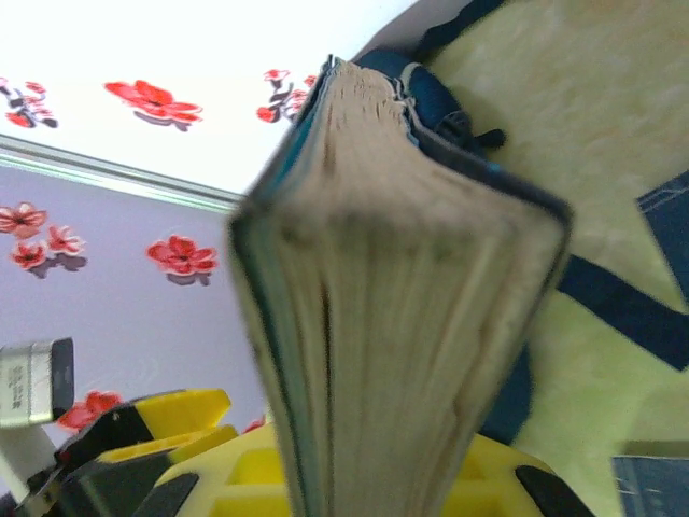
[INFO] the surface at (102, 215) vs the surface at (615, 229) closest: the surface at (615, 229)
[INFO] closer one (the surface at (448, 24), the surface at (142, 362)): the surface at (448, 24)
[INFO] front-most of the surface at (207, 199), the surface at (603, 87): the surface at (603, 87)
